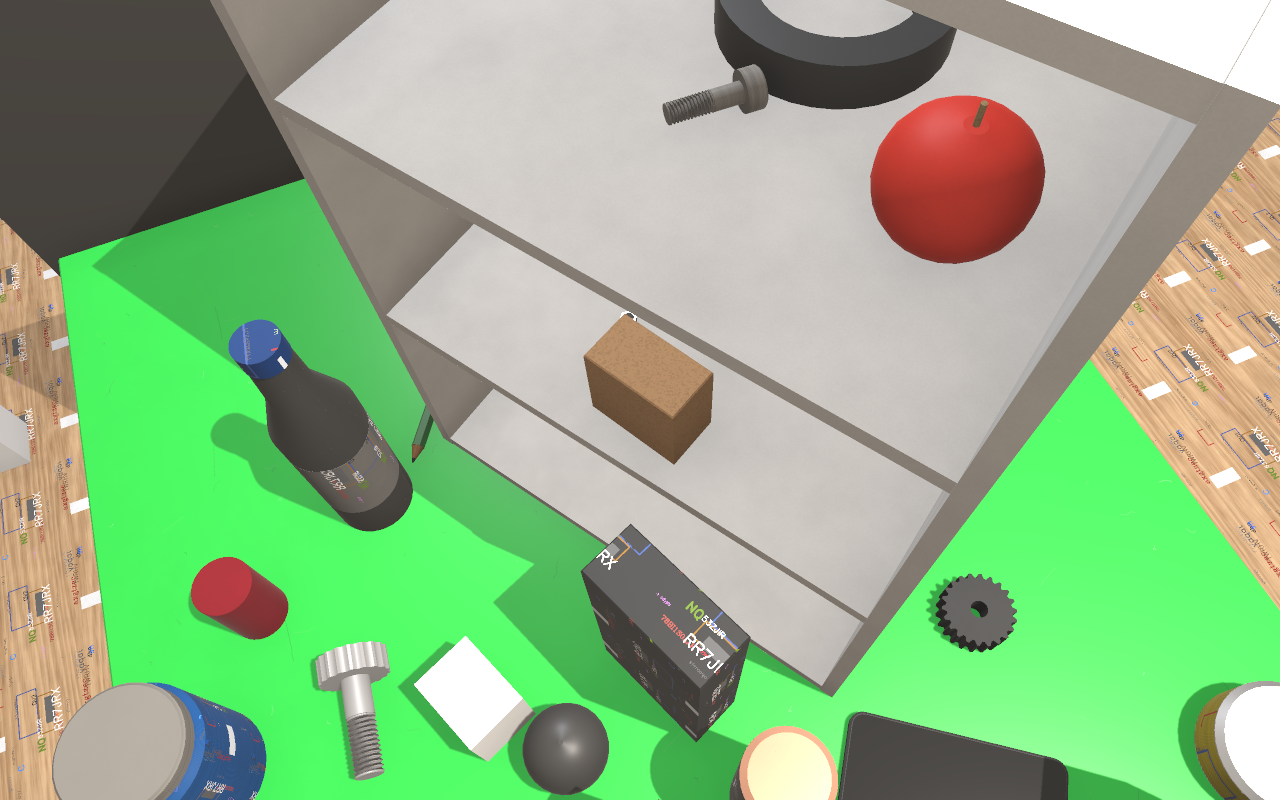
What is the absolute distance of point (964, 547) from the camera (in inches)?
27.04

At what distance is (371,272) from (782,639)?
0.372 m

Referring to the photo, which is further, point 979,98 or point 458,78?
point 458,78

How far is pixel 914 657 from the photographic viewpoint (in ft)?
2.135

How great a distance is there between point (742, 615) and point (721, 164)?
0.372 m

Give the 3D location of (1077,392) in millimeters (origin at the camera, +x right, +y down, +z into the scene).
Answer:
(353, -6, 743)

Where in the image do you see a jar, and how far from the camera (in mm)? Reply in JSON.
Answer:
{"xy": [157, 748], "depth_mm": 531}

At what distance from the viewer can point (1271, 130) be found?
1.948m

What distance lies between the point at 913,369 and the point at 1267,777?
445 mm

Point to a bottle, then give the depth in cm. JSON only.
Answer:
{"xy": [323, 431], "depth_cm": 58.3}

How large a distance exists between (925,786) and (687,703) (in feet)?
0.629

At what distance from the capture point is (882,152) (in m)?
0.339

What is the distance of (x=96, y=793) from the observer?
0.521 meters

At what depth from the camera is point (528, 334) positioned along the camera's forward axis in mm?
568

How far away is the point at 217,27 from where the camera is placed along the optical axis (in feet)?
2.394

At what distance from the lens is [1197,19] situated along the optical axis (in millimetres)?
169

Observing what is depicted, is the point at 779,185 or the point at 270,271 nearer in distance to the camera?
the point at 779,185

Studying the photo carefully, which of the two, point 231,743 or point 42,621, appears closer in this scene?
point 231,743

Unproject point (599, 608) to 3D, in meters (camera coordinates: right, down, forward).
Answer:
(-0.024, 0.123, 0.541)
